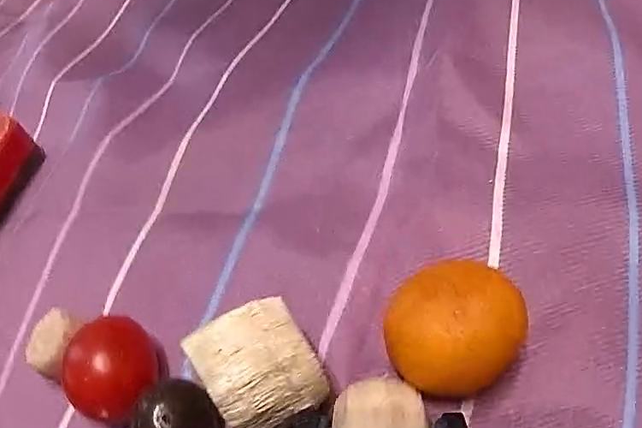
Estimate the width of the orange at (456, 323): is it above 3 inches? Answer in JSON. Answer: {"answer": false}
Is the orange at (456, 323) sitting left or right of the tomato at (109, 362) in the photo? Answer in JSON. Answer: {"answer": "right"}
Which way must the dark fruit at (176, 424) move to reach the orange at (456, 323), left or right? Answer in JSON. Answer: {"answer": "right"}
